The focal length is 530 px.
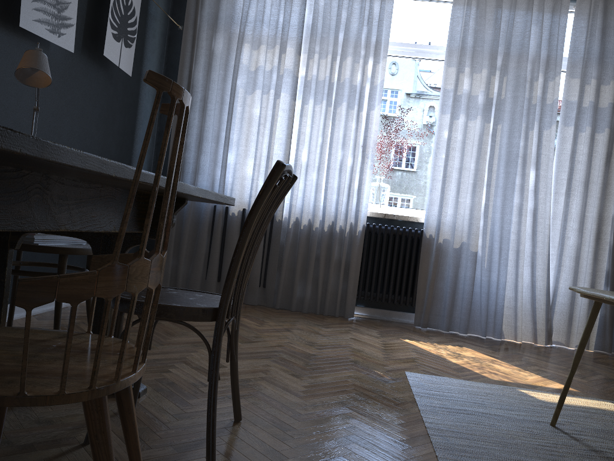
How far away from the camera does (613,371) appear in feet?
10.7

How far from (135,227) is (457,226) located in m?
2.78

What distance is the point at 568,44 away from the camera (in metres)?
4.30

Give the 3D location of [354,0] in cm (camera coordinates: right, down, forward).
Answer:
(36, -181, 405)

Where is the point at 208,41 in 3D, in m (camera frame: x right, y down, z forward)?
(-0.76, -1.54, 4.14)

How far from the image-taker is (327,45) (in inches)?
160

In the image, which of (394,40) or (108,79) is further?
(394,40)

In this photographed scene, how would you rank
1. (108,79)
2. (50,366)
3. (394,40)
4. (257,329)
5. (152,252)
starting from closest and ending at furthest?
(50,366) < (152,252) < (257,329) < (108,79) < (394,40)

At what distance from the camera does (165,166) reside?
437 cm

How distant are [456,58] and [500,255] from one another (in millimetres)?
1508

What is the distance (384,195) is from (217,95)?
4.99 ft

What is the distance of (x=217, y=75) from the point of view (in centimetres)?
417

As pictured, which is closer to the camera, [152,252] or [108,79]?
[152,252]

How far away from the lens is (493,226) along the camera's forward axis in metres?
3.94

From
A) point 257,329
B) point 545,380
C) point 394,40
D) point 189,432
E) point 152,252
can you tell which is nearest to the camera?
point 152,252

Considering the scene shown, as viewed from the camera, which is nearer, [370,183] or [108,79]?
[108,79]

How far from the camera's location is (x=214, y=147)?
4.14m

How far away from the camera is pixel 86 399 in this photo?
2.51ft

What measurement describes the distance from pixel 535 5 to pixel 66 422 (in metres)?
4.07

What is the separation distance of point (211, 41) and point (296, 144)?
3.47 ft

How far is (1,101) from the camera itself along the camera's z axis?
249cm

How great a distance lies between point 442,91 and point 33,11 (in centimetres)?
276

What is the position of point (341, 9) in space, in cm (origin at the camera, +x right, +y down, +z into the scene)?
(26, -173, 402)
